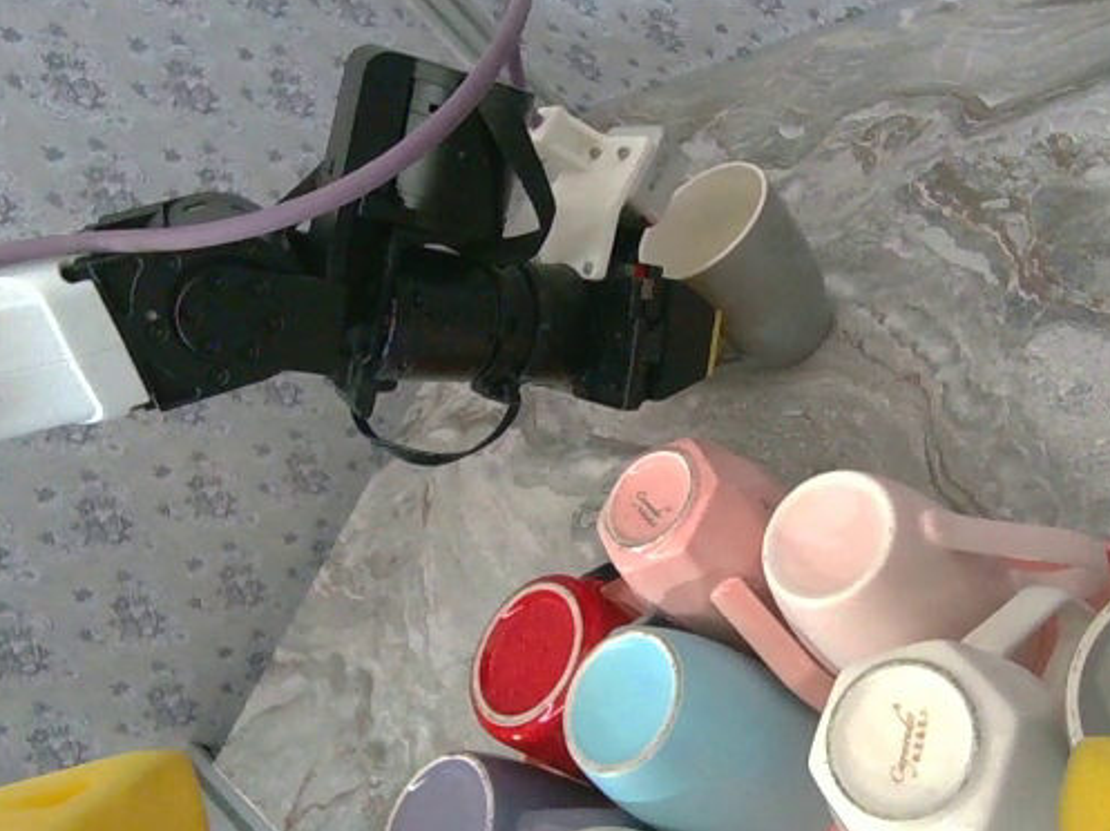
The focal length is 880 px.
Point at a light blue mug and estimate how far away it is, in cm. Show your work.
Location: (682, 729)
Edge pixels: (663, 829), (748, 659)
Size in the image = sqrt((748 - 663)**2 + (829 - 659)**2) = 190 px
Actual size ~ 7.1 cm
Distance from the camera = focal length * actual size / size in the image = 880 * 7.1 / 190 = 32.9 cm
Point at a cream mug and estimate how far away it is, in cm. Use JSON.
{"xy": [876, 568], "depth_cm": 28.7}
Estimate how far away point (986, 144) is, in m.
0.506
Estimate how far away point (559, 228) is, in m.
0.402
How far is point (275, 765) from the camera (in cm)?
66.0
